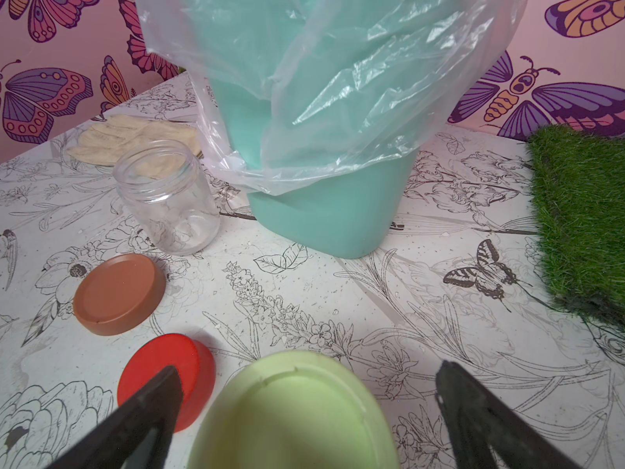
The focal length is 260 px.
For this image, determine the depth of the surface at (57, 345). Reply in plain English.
From where the picture was taken, the surface at (57, 345) is about 260 mm away.
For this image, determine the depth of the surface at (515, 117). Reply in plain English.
From where the picture was taken, the surface at (515, 117) is about 473 mm away.
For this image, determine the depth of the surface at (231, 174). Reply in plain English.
From where the picture was taken, the surface at (231, 174) is about 243 mm away.
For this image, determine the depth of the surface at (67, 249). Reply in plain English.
From where the picture was taken, the surface at (67, 249) is about 334 mm away.
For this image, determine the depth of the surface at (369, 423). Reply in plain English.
From where the picture was taken, the surface at (369, 423) is about 104 mm away.
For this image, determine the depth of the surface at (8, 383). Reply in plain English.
From where the picture was taken, the surface at (8, 383) is about 239 mm away.
